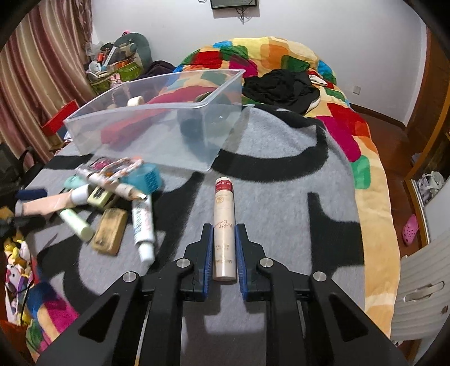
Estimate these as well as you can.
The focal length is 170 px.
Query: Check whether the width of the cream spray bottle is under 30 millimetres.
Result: Yes.
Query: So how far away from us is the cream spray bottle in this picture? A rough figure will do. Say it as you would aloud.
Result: One hundred twenty-four millimetres.
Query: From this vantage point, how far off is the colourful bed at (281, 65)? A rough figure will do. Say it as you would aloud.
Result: Six hundred thirty-four millimetres.
